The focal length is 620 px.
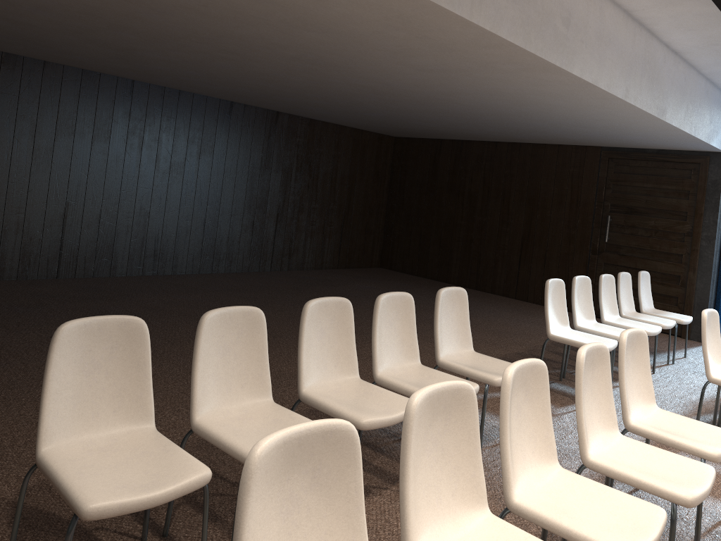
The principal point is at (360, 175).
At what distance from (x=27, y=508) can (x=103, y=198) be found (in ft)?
17.6

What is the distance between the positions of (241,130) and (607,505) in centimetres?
744

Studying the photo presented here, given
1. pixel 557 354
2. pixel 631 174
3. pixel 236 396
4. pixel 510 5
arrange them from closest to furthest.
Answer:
pixel 236 396 → pixel 510 5 → pixel 557 354 → pixel 631 174

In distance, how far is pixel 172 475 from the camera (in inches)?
81.5

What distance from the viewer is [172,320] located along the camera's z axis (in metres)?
5.89

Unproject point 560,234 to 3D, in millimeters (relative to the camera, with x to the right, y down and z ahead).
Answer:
(2993, 896, 9253)

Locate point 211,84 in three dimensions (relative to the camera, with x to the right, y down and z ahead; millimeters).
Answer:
(-1755, -1063, 7271)

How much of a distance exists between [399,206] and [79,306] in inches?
251

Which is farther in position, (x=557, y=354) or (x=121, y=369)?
(x=557, y=354)

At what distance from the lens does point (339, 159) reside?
10.5 m

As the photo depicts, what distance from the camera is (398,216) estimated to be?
37.2 ft

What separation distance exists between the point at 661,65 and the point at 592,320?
2.48 meters

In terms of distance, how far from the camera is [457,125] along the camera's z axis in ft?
27.6

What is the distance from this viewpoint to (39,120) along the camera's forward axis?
6897 millimetres

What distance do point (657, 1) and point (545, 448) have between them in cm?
362

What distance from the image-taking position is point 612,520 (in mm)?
2135

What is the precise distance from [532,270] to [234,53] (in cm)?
624

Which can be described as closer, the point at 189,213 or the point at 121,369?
the point at 121,369

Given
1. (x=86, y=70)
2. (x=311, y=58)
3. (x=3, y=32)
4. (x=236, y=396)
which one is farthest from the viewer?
(x=86, y=70)

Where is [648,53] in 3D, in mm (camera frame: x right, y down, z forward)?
(2572, -1087, 5504)

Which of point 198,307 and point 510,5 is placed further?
point 198,307

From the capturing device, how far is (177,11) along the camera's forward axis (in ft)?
12.9

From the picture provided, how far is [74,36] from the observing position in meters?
5.20
